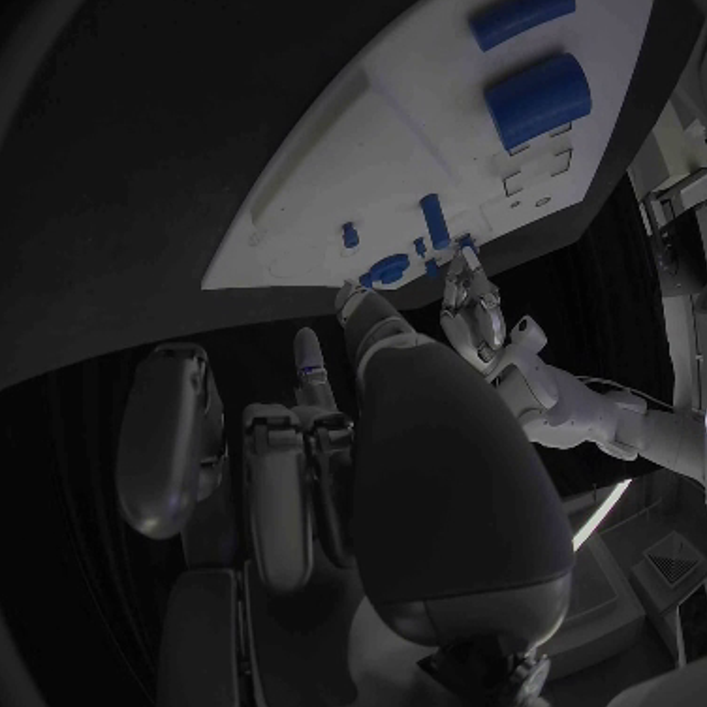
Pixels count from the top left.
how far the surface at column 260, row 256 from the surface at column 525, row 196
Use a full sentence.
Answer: In the real scene, the surface at column 260, row 256 and the surface at column 525, row 196 are separated by 30.6 cm, point to point.
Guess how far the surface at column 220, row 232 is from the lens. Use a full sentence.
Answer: In this image, the depth of the surface at column 220, row 232 is roughly 18.7 cm.
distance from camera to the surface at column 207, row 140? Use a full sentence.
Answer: The surface at column 207, row 140 is at a depth of 11.3 cm.
